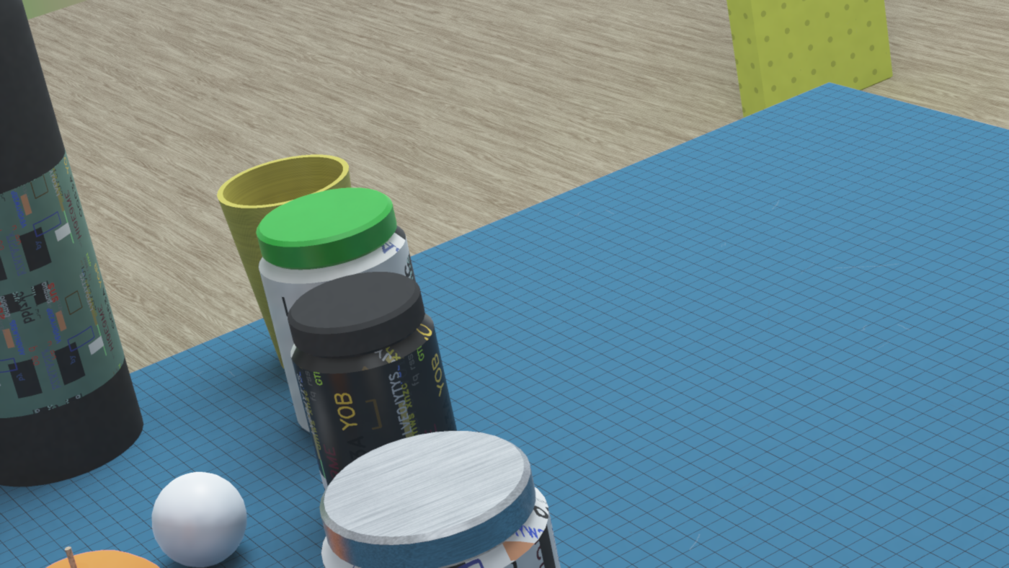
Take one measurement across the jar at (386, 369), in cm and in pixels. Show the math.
Actual size: about 6.4 cm
Opposite edges: (299, 392), (440, 356)
Size in pixels = sqrt((440 - 299)^2 + (392 - 356)^2) = 146 px
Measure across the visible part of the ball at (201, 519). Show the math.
Actual size: about 4.2 cm
Opposite edges: (152, 519), (246, 519)
Size in pixels = 246 - 152 = 94 px
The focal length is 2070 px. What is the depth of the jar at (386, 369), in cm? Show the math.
Distance = focal length * actual size / size in pixels = 2070 * 6.4 / 146 = 90.7 cm
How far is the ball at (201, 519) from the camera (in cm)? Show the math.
Distance = focal length * actual size / size in pixels = 2070 * 4.2 / 94 = 92.5 cm
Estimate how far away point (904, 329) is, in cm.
102.9
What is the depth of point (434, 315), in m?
1.15
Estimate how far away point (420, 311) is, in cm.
91.3
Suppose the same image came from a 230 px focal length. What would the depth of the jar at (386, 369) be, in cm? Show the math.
Distance = focal length * actual size / size in pixels = 230 * 6.4 / 146 = 10.1 cm
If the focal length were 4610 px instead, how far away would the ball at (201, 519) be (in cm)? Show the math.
Distance = focal length * actual size / size in pixels = 4610 * 4.2 / 94 = 206.0 cm
